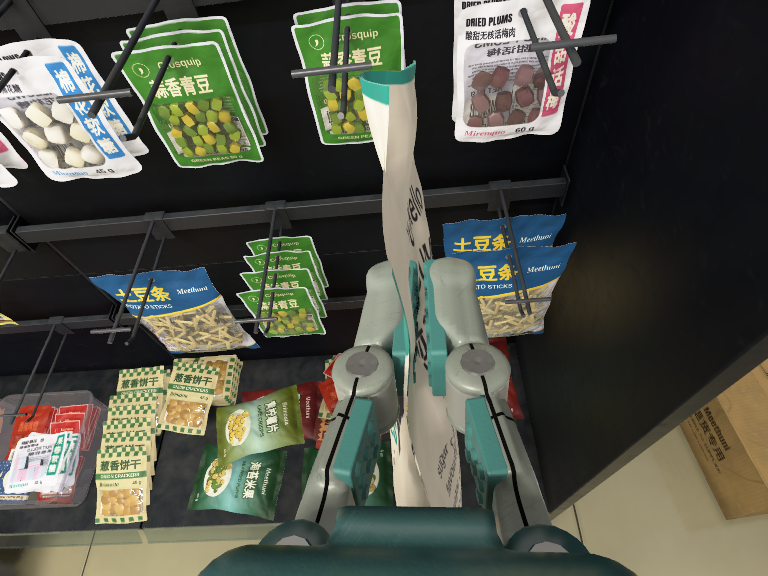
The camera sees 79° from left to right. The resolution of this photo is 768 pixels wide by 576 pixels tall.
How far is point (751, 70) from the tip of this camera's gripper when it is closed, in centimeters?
36.4

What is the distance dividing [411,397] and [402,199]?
4.7cm

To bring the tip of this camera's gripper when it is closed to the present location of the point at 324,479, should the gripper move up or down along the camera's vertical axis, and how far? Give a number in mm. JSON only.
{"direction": "down", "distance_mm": 28}

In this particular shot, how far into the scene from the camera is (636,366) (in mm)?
544

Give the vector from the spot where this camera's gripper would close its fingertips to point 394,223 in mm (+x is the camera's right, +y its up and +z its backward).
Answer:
(-8, 17, 33)

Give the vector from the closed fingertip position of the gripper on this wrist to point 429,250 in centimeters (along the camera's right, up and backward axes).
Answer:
(0.6, 1.8, -4.0)

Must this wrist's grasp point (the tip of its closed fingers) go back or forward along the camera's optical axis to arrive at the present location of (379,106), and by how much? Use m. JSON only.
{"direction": "back", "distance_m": 0.047}

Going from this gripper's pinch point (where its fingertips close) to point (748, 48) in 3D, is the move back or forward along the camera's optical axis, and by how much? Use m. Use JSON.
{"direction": "forward", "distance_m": 0.212}

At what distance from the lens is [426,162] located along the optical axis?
72.2 centimetres

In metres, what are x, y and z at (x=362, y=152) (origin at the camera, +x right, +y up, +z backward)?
(-0.032, 0.205, -0.704)

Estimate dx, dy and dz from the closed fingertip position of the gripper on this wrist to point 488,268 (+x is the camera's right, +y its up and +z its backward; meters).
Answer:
(0.152, 0.035, -0.600)

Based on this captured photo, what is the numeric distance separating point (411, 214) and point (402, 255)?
58 mm

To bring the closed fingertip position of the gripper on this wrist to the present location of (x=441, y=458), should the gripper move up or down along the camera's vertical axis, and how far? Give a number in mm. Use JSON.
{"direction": "down", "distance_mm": 39}

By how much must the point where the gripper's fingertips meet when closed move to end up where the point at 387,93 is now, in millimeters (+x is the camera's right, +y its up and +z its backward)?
(-9, 33, 52)

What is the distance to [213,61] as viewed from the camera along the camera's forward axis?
18.38 inches

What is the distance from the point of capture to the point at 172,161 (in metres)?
0.710

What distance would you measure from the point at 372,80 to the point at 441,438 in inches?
3.45

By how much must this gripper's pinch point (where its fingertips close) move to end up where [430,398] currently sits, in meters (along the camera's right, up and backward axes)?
(0.002, -0.023, 0.000)

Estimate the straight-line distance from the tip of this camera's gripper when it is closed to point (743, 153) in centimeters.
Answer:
35.6

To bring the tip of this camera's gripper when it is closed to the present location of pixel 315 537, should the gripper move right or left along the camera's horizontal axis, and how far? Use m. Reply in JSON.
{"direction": "left", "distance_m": 0.020}
